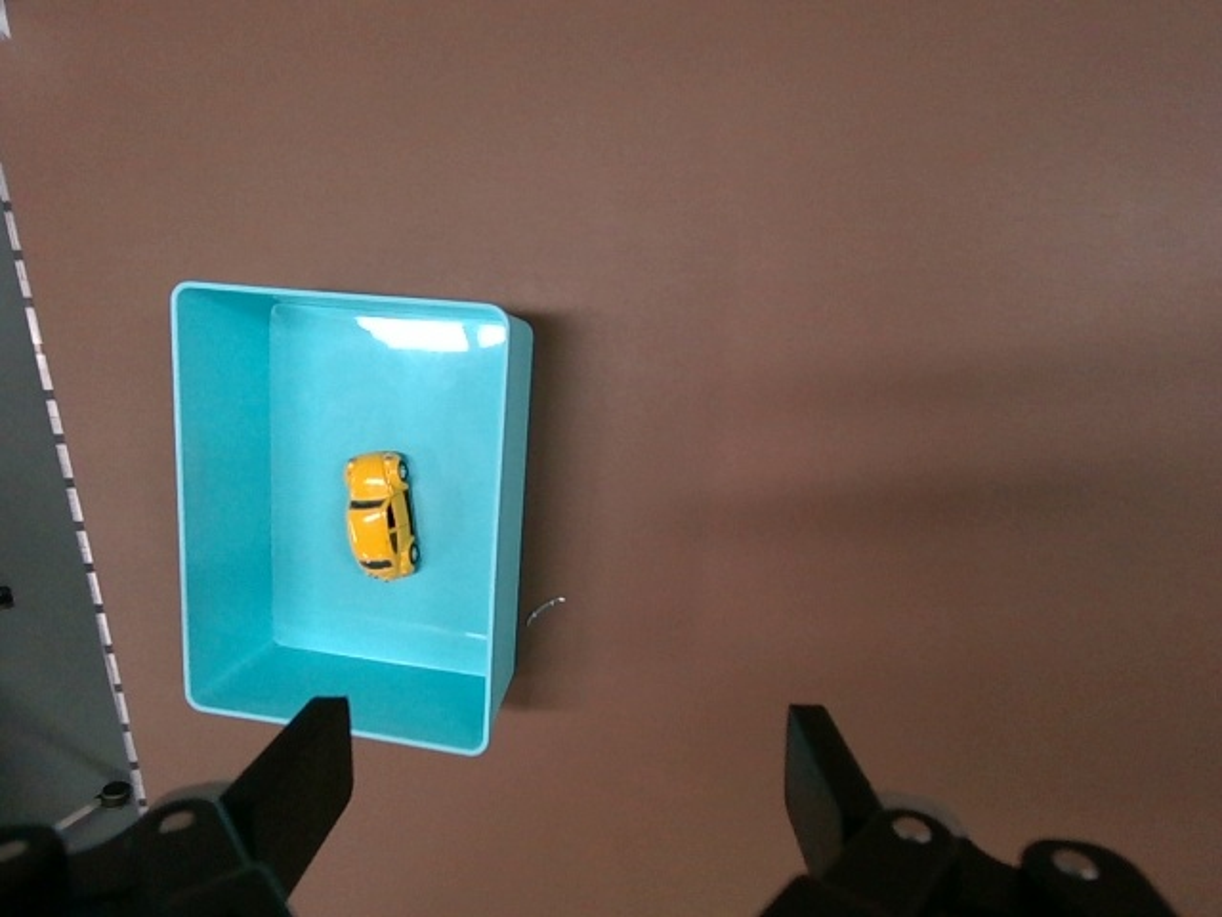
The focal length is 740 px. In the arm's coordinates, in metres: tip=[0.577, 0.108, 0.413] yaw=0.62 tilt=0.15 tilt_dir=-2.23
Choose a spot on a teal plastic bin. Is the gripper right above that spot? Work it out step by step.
Teal plastic bin: at (501, 497)
Going straight down, the gripper lands at: (683, 473)
Offset right in the picture: about -0.123 m
Offset up in the picture: about -0.005 m
Picture right, in the arm's axes = (cos(yaw), sin(yaw)) = (cos(0.62), sin(0.62)) = (0.814, 0.581)
Picture up, in the arm's axes = (-sin(yaw), cos(yaw)) = (-0.581, 0.814)
Move = offset right * picture right + offset up * picture up = -0.123 * (0.814, 0.581) + (-0.005) * (-0.581, 0.814) = (-0.097, -0.076) m
Target = tip + move = (0.577, 0.108) + (-0.097, -0.076) = (0.480, 0.032) m
Distance to move = sqrt((-0.097)^2 + (-0.076)^2) = 0.123 m
Lined up (within 0.02 m)? 0.123 >= 0.02, so no
